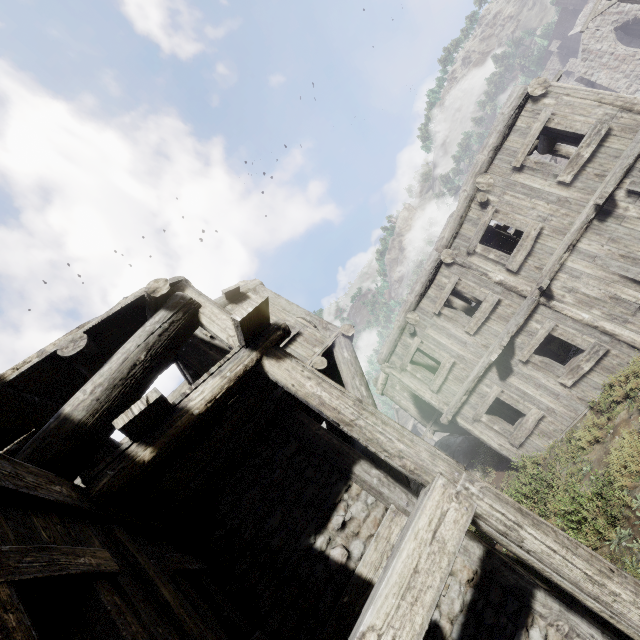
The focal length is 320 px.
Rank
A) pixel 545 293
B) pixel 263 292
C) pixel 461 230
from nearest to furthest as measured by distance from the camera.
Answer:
pixel 263 292 < pixel 545 293 < pixel 461 230

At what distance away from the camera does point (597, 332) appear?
321 inches

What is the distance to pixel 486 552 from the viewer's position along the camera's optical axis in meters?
4.61

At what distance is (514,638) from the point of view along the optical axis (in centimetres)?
410

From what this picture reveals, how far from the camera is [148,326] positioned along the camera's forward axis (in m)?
4.17

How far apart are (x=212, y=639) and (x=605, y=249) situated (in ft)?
33.7

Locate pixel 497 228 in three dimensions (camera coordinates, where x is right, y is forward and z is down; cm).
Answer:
(891, 1606, -459)

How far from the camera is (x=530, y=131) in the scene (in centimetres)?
797

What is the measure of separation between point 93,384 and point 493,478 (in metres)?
13.3

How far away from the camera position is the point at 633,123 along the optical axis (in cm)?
709

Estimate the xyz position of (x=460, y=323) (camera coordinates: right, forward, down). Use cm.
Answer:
(438, 997, 11)

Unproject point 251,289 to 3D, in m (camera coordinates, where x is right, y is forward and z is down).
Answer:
(-1.70, 7.95, -0.76)

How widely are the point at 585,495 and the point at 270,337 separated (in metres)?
6.47

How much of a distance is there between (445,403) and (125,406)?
9.69 metres

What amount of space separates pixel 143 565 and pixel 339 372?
4.98 metres

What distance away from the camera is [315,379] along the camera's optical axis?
3.89 m

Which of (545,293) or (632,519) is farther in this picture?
(545,293)

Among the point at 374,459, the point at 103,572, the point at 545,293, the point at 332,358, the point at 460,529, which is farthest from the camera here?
the point at 545,293

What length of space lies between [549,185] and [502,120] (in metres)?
2.07

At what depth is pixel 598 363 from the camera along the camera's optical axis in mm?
8281

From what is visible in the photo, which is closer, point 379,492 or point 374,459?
point 379,492

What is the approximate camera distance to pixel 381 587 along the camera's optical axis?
2643 mm

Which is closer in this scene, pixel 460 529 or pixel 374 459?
pixel 460 529
